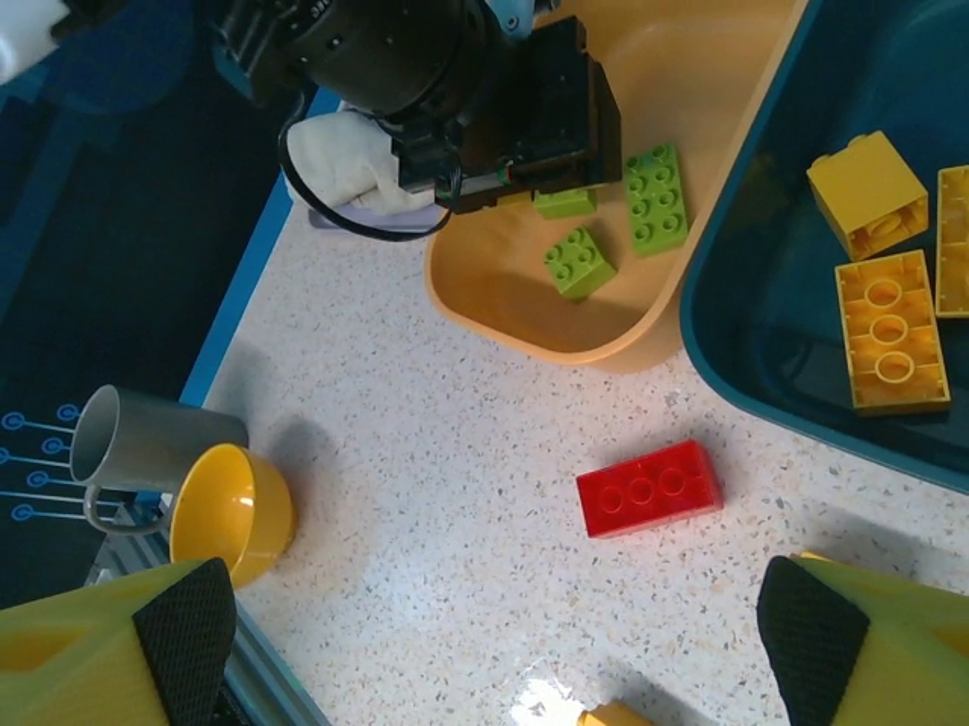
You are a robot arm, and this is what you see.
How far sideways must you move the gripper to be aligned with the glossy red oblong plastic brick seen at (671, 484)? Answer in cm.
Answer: Close to 8.4 centimeters to the right.
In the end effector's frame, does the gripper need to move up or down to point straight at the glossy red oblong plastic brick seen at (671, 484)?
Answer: It's down in the gripper's frame.
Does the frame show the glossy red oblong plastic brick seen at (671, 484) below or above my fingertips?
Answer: The glossy red oblong plastic brick seen at (671, 484) appears above the fingertips in the frame.
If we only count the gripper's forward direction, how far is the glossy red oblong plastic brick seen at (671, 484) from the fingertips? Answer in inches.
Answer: Roughly 6.2 inches.
